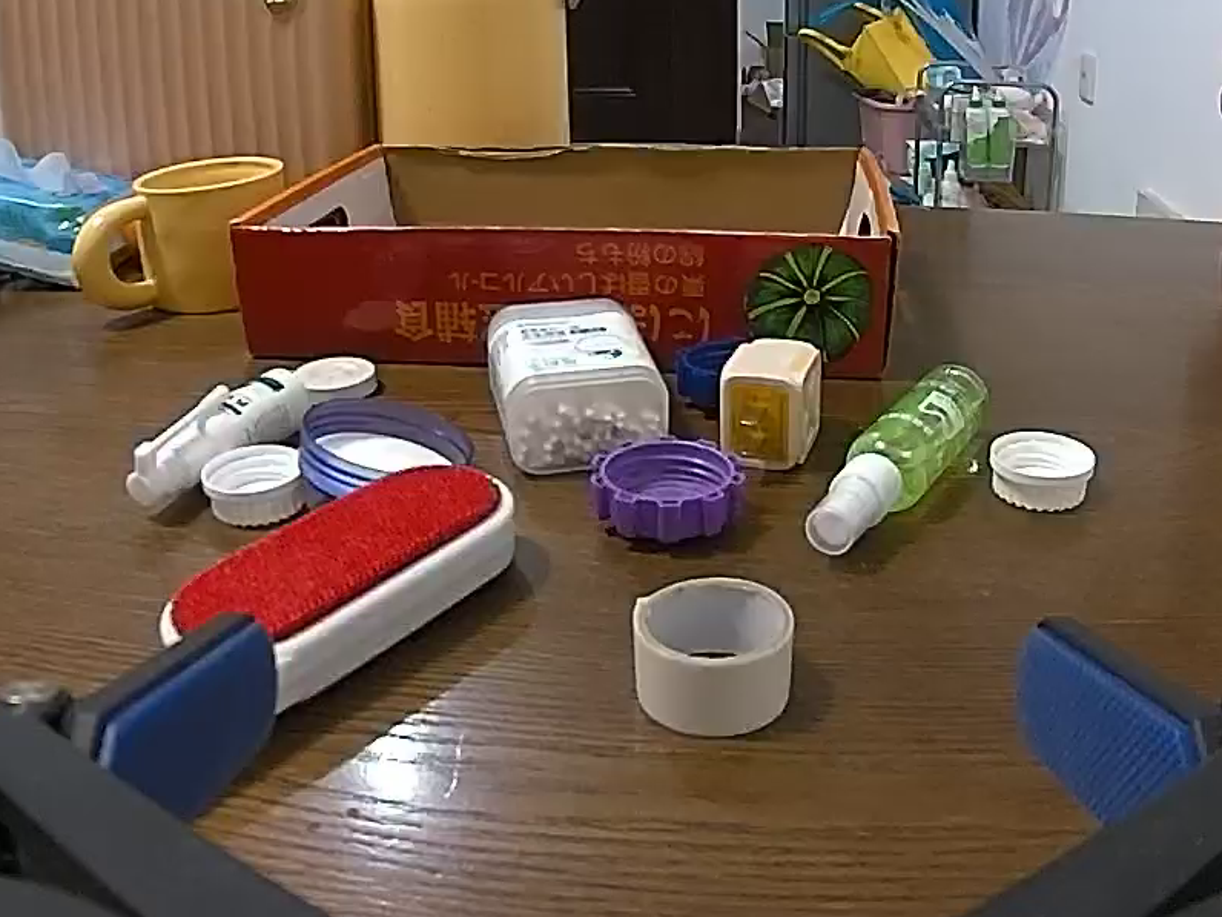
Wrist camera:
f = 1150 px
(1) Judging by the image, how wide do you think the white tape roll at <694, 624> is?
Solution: 0.041 m
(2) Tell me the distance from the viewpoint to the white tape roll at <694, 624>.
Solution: 0.322 m
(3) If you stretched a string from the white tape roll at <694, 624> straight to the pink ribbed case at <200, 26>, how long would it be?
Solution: 0.615 m
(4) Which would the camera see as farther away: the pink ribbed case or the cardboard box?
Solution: The pink ribbed case
